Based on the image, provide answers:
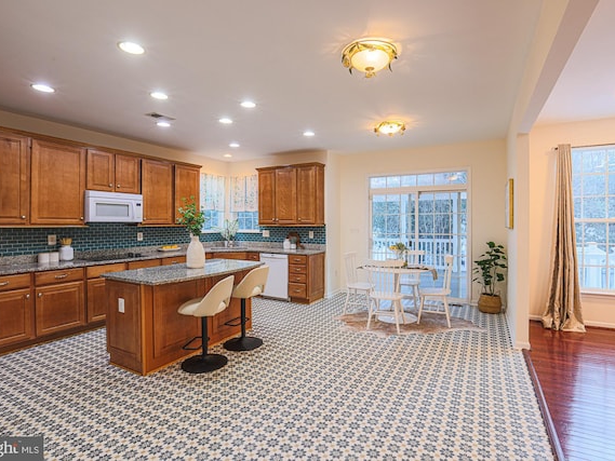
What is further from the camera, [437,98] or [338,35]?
[437,98]

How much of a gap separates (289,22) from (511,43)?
5.37 feet

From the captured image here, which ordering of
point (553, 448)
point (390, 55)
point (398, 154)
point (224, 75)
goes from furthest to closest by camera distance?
point (398, 154), point (224, 75), point (390, 55), point (553, 448)

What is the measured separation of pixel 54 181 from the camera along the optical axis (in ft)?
14.0

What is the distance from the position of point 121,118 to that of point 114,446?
3.71 meters

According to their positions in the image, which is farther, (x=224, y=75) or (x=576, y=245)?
(x=576, y=245)

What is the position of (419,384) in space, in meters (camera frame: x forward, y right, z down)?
(2.88, 0.96, 1.32)

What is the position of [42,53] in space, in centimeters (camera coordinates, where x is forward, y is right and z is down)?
(269, -205, -137)

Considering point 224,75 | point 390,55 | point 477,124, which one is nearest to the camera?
point 390,55

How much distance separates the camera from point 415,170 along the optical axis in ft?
19.5

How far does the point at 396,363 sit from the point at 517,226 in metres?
1.92

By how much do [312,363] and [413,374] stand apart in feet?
3.11

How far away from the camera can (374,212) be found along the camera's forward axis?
21.0 feet

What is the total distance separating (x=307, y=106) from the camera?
3864mm

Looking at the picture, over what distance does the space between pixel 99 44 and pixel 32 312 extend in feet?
9.85

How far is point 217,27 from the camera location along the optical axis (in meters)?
2.33

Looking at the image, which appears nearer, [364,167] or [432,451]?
[432,451]

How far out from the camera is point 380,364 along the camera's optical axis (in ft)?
10.9

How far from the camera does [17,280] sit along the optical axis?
3700 millimetres

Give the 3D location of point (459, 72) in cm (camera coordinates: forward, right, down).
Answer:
(297, 134, -138)

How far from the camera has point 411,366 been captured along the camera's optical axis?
3254 millimetres

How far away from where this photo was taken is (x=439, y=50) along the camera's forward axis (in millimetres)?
2582

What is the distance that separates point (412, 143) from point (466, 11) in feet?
11.8
